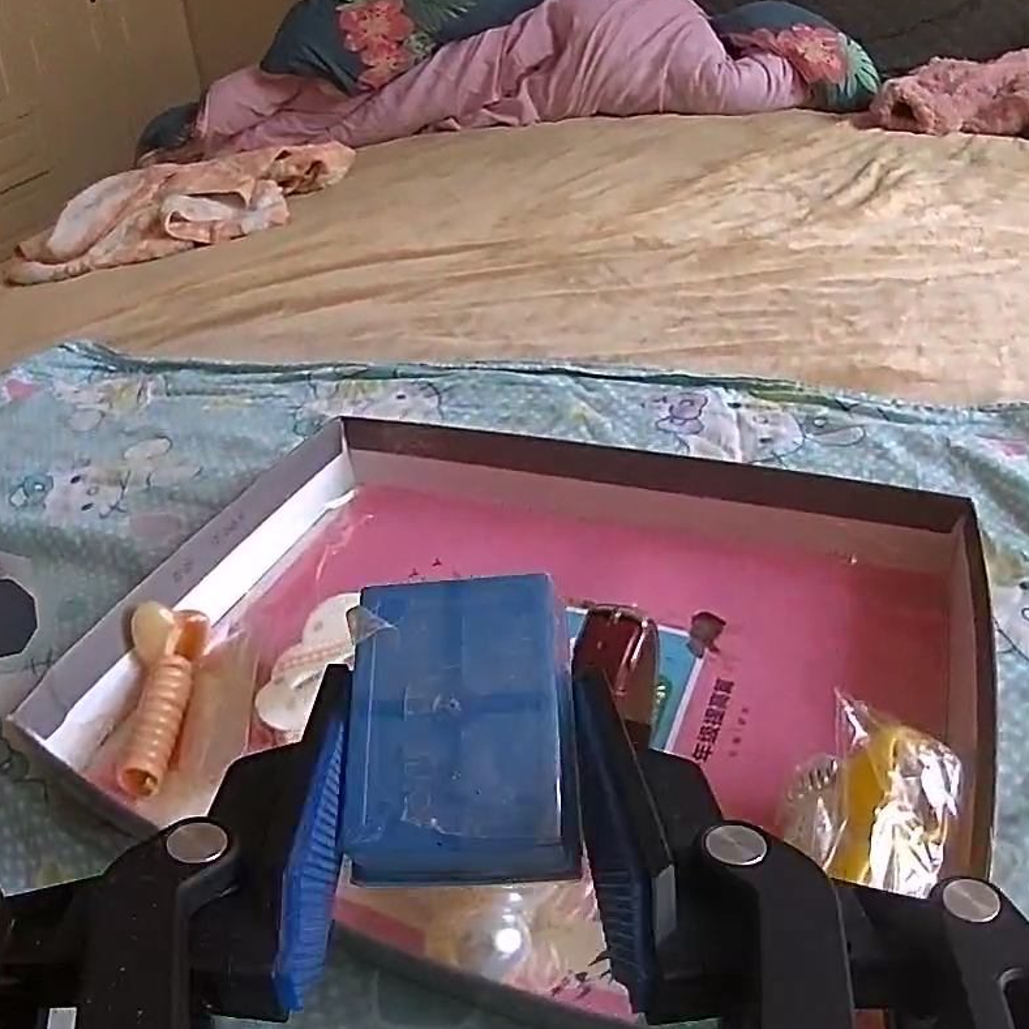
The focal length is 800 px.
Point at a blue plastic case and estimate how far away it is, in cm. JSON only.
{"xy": [457, 725], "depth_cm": 10.0}
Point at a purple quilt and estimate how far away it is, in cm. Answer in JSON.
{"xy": [548, 54], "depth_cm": 131.0}
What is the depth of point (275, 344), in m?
0.593
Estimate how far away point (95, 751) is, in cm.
27.1
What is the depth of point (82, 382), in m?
0.602
